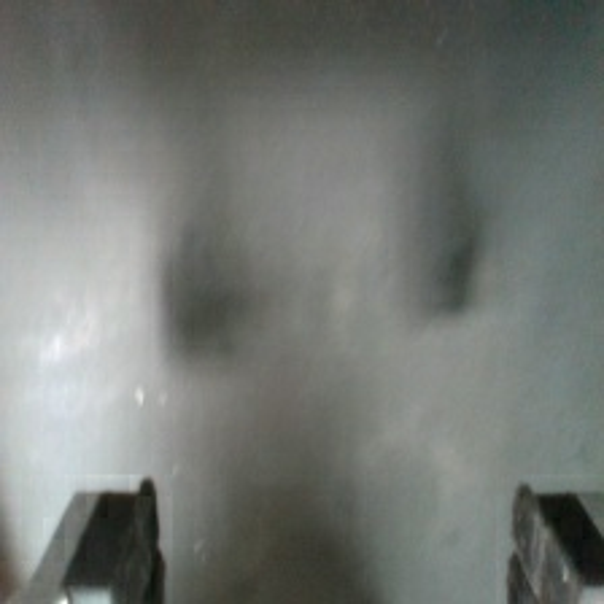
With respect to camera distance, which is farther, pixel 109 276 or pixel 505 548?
pixel 505 548

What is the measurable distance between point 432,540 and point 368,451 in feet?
0.090

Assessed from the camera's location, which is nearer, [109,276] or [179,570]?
[109,276]

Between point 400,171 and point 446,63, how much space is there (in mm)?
14

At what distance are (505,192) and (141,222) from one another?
75 millimetres

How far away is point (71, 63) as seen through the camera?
0.249 feet

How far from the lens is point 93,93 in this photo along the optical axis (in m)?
0.078

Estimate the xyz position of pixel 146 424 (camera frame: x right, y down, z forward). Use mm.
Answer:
(-37, 17, 99)

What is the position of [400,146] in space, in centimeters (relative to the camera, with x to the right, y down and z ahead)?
(1.9, -1.7, 8.5)

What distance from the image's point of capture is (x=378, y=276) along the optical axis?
0.305 feet

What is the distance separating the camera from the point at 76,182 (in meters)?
0.082

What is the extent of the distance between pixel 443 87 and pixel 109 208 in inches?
2.62

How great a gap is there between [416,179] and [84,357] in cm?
7.4

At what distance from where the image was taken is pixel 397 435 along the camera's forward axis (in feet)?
0.348

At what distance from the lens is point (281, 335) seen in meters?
0.095

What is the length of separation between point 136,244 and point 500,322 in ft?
0.265

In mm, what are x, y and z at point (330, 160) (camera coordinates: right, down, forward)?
(5, -15, 85)

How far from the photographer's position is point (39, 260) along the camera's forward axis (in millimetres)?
86

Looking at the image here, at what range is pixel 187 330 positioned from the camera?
0.305 ft

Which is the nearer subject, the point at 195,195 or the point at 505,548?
the point at 195,195

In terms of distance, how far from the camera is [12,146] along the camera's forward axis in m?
0.079
